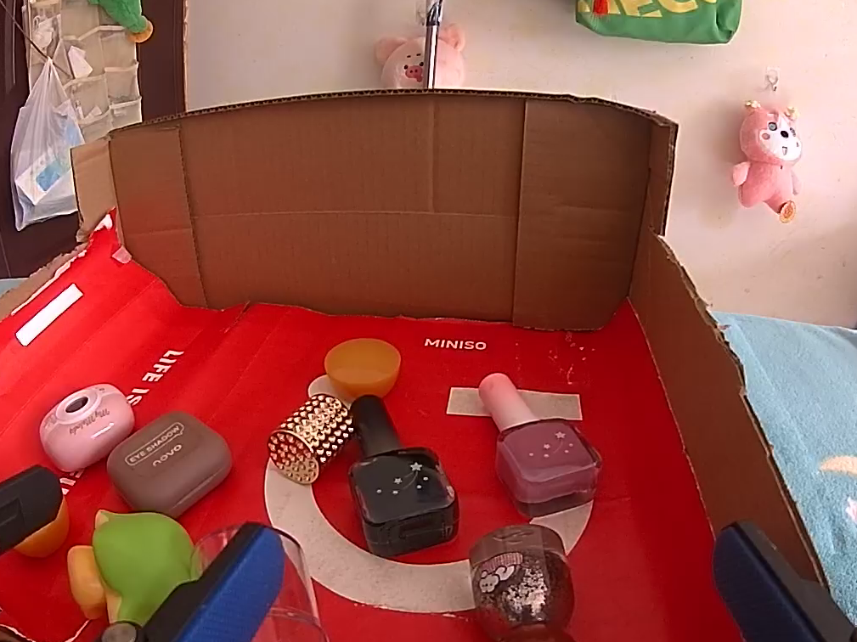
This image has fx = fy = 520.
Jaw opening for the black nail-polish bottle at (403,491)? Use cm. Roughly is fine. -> ~3 centimetres
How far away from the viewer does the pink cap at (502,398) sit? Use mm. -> ~232 millimetres
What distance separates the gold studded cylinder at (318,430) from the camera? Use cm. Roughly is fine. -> ~19 centimetres
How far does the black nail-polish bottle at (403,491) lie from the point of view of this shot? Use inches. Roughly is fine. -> ~7 inches
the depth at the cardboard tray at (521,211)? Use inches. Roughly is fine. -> ~11 inches
